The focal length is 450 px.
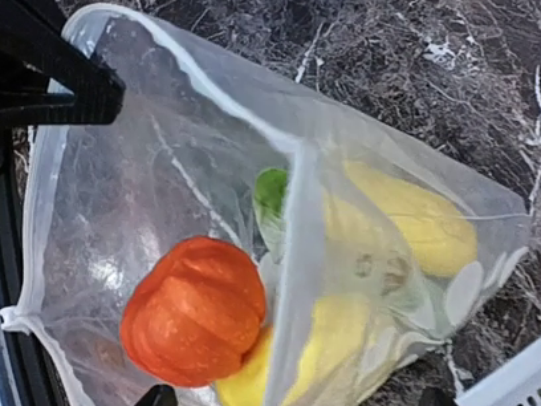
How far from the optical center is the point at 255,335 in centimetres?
21.8

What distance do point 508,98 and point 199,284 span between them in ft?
1.000

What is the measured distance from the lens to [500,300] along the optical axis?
0.308 meters

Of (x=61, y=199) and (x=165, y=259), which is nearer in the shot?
(x=61, y=199)

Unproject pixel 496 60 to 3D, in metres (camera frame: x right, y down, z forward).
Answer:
(0.204, -0.128, 0.362)

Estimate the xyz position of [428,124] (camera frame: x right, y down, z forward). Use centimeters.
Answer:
(13.3, -6.6, 36.3)

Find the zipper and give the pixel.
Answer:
[202, 80]

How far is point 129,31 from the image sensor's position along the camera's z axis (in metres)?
0.141

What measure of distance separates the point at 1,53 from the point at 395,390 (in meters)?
0.322

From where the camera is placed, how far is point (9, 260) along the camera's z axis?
0.442m

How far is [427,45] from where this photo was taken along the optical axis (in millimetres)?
385

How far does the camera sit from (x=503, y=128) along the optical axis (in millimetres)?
344

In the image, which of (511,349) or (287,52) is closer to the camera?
(511,349)

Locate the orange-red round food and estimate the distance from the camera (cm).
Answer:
[195, 309], 20.4 cm

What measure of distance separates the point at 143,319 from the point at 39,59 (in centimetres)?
12.8

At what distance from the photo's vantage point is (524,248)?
1.023 ft

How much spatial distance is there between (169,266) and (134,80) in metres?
0.099

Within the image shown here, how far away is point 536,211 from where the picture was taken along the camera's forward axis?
1.042ft

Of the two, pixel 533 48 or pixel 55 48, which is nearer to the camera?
pixel 55 48
